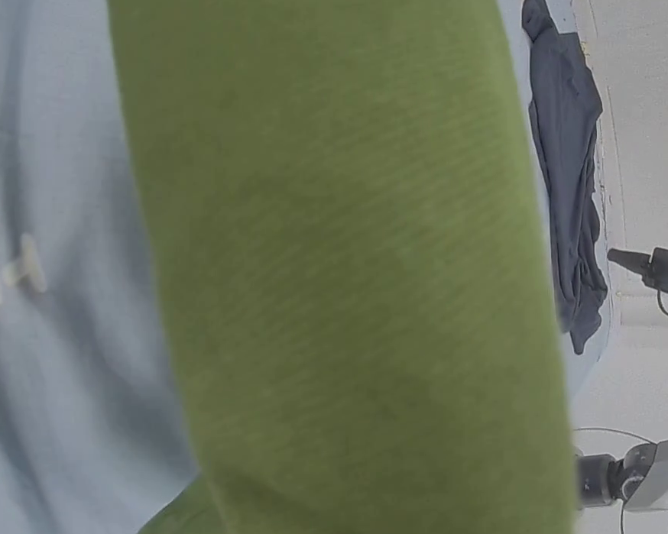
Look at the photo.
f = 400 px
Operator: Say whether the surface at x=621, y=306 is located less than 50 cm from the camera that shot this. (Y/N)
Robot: N
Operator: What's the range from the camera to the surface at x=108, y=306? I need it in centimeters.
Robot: Close to 18.9 cm.
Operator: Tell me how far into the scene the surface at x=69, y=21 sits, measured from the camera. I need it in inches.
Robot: Its depth is about 6.2 in.
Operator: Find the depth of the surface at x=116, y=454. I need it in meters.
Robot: Depth: 0.192 m.
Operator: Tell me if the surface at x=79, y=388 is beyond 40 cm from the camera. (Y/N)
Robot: N
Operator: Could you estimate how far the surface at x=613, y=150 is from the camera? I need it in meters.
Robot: The surface at x=613, y=150 sits about 0.802 m away.
